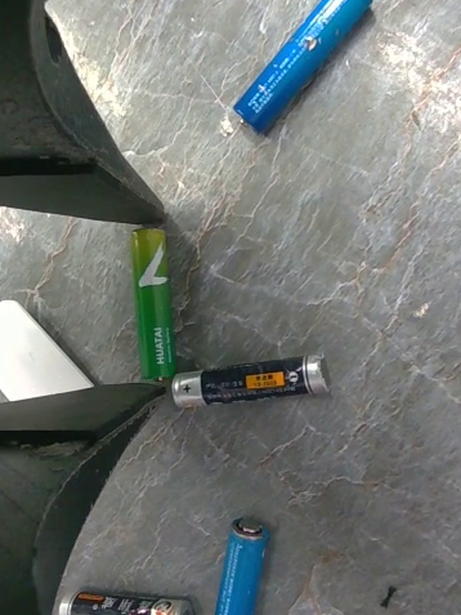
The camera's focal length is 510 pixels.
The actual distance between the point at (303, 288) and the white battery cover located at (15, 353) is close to 9.6 cm.
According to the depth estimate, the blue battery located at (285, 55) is 12.7 cm from the camera.
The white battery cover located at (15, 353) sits 16.3 cm from the camera.
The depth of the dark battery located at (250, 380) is 13.1 cm.
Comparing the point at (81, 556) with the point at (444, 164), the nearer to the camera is the point at (444, 164).
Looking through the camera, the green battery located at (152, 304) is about 14.4 cm away.
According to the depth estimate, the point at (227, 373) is 13.4 cm from the camera.
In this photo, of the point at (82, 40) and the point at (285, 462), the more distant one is the point at (82, 40).
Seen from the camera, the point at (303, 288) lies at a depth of 13.6 cm.
